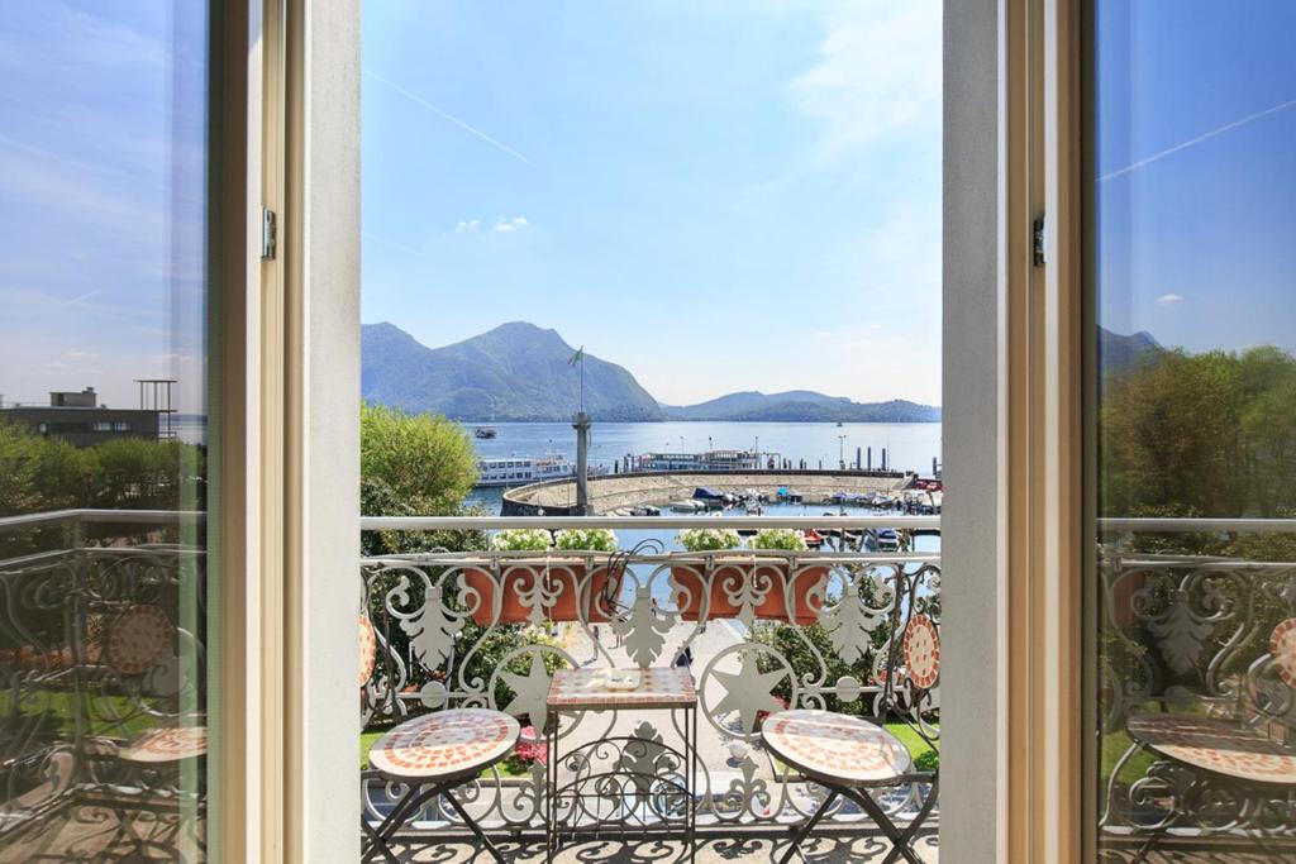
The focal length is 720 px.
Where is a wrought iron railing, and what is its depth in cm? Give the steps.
Location: (649, 623)
Endpoints: (377, 653), (937, 623)
Size in pixels = √((937 - 377)² + (653 - 623)²) = 561 px
True size ≈ 285.2 cm
Distance from the camera = focal length × true size / size in pixels = 720 × 285.2 / 561 = 366.0 cm
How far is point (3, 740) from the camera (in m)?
1.789
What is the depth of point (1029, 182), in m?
2.349
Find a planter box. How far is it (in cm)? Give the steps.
Location: (527, 585)
Endpoints: (471, 588), (619, 588)
Size in pixels = 619 - 471 = 148 px
True size ≈ 75.9 cm
Distance from the camera = focal length × true size / size in pixels = 720 × 75.9 / 148 = 369.2 cm
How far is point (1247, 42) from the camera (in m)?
1.930
